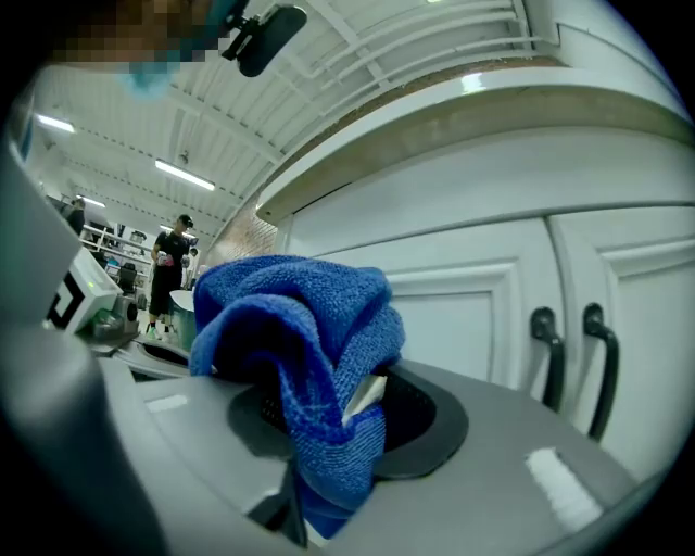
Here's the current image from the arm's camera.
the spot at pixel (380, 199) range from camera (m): 0.157
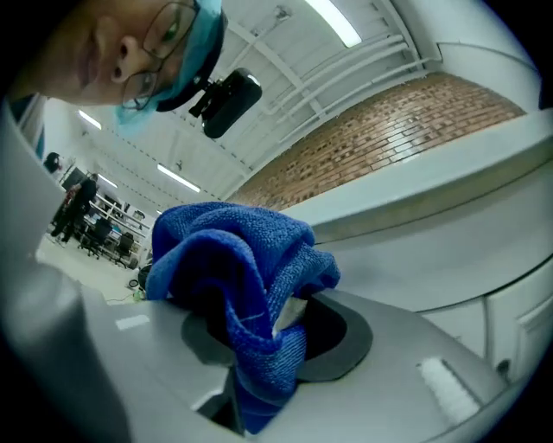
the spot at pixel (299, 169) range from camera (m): 1.243
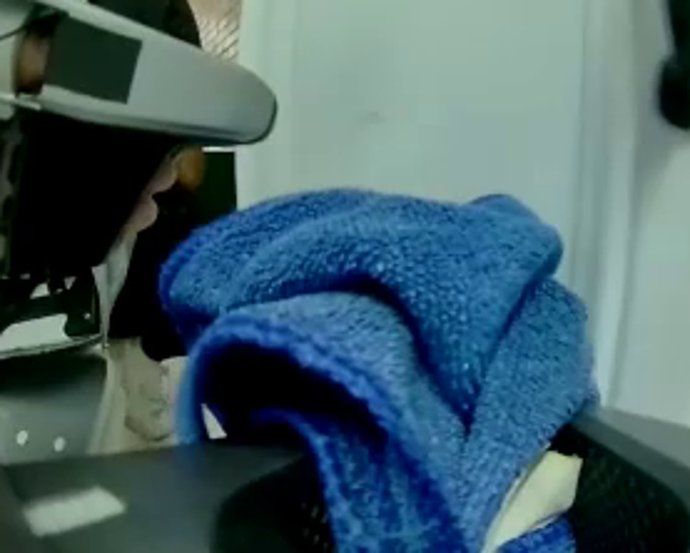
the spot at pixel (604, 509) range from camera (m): 0.066
